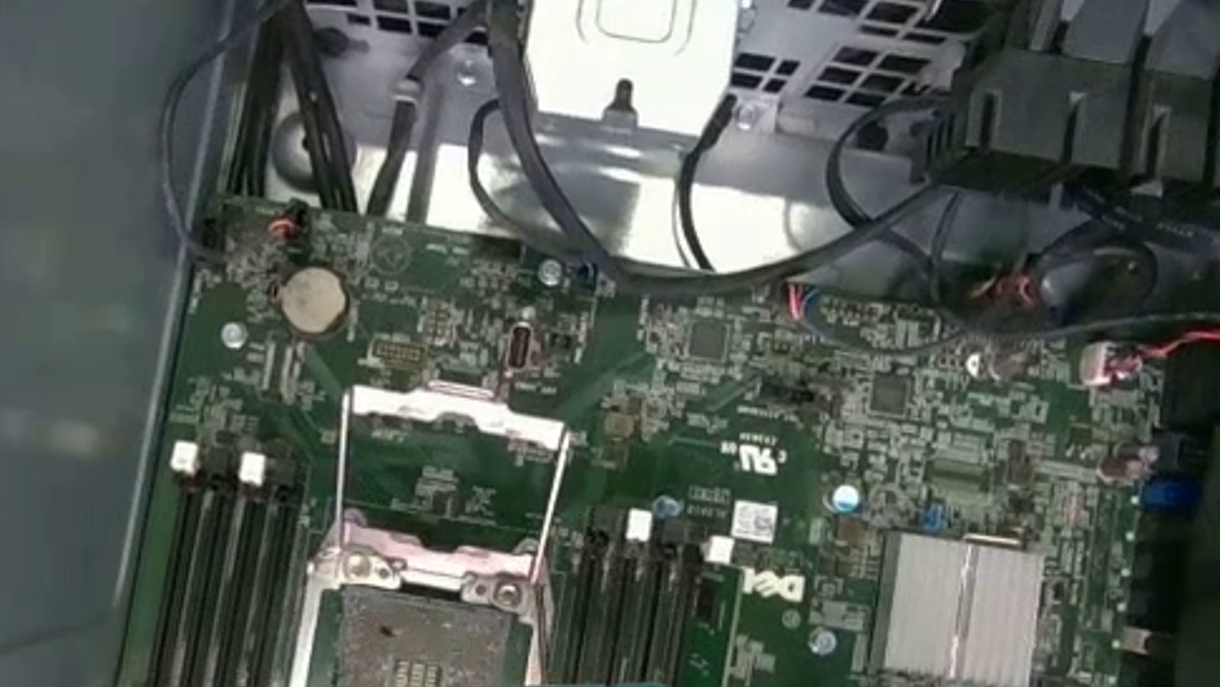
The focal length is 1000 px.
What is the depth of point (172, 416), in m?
0.311
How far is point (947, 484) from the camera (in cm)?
30.7
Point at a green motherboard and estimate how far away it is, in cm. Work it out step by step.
Position in the image: (861, 549)
Edge pixels: (141, 551), (1113, 685)
Apparent span = sqrt((1113 - 141)**2 + (685 - 551)**2) = 981 px
Real span ~ 30.0 cm
Distance from the camera = focal length * real span / apparent span = 1000 * 30.0 / 981 = 30.6 cm
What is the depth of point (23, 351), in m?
0.211
